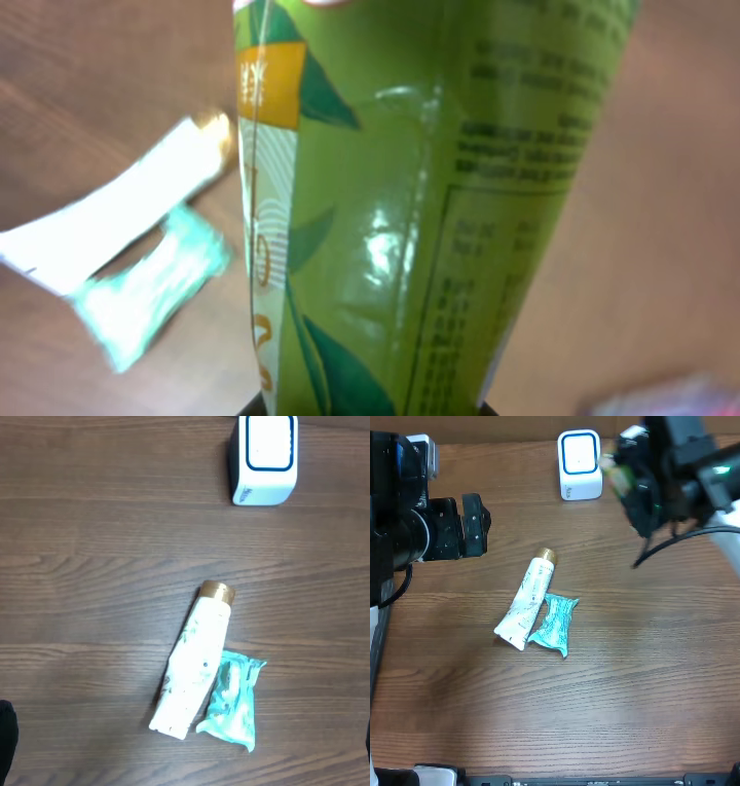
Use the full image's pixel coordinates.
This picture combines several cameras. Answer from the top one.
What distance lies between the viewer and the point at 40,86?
354mm

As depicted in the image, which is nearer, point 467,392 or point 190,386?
point 467,392

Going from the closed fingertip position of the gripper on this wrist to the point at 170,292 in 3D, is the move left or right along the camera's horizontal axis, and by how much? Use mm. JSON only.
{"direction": "left", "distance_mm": 166}

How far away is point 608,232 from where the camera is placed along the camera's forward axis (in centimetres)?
34.9

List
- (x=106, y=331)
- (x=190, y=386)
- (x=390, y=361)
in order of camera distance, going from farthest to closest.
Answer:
(x=190, y=386) → (x=106, y=331) → (x=390, y=361)

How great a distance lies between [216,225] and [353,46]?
329 millimetres

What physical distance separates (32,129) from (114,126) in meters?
0.076

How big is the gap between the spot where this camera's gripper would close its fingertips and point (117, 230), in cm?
29.4

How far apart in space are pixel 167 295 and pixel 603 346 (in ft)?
1.286

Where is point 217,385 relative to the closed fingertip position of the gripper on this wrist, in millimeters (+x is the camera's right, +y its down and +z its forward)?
(-135, 129, 245)

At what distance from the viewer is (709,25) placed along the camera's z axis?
36.0cm

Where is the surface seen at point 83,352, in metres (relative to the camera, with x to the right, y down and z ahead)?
(-0.260, 0.134, 0.341)

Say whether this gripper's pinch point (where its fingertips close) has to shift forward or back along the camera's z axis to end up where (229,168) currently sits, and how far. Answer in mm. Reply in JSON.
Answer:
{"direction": "forward", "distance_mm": 256}

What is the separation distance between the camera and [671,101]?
35.6cm

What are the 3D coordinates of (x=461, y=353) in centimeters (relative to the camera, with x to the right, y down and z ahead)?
(1.5, 2.3, 5.8)

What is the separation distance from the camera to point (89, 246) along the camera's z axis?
305 mm

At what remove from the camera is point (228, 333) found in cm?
34.2

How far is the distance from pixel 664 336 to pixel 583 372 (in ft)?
0.273

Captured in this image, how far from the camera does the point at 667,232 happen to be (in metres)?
0.349

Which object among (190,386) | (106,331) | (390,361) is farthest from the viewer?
(190,386)

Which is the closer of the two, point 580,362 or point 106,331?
point 106,331

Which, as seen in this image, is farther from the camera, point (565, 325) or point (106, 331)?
point (565, 325)

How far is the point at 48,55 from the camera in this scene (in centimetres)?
35.6

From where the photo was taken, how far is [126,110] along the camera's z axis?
0.353 metres

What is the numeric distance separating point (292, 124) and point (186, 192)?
0.964 ft

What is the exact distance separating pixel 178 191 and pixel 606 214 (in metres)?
0.384

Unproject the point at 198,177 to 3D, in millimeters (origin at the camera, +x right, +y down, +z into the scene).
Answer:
(-141, -24, 313)
